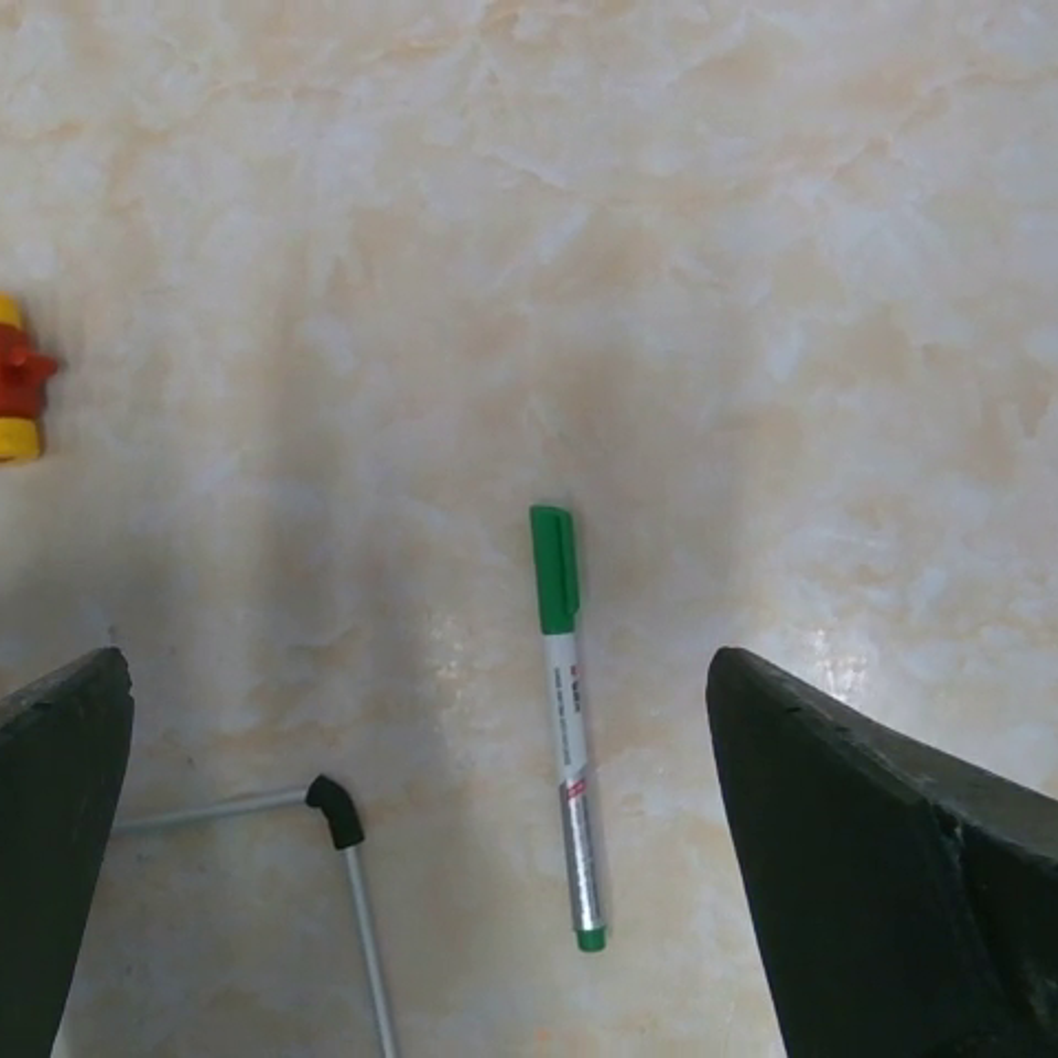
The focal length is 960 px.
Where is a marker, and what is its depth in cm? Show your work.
Pixel: (552, 523)
Endpoints: (550, 508), (590, 950)
Apparent span = √((590 − 550)² + (950 − 508)²) = 444 px
Real span ≈ 14.0 cm
Distance from the camera = focal length × real span / apparent span = 960 × 14.0 / 444 = 30.3 cm
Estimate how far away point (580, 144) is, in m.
0.319
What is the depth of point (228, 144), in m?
0.351
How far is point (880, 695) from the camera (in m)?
0.288
